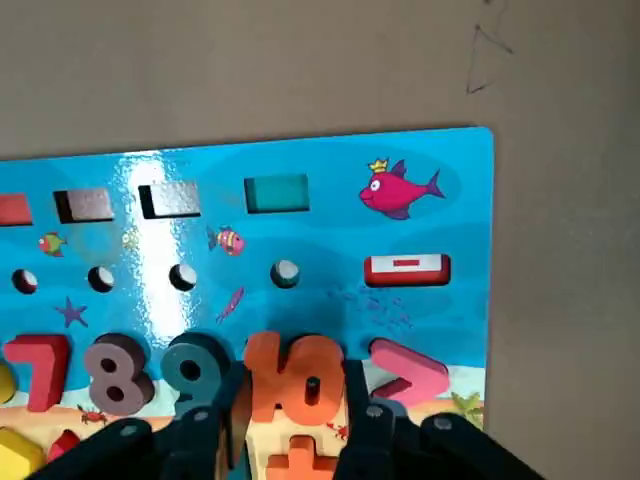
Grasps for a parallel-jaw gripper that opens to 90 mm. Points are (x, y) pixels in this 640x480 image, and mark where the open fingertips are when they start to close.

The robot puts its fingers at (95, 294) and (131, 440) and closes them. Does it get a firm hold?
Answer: Yes

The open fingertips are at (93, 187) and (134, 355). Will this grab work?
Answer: No

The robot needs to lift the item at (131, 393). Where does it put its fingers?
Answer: [[98, 430], [149, 307]]

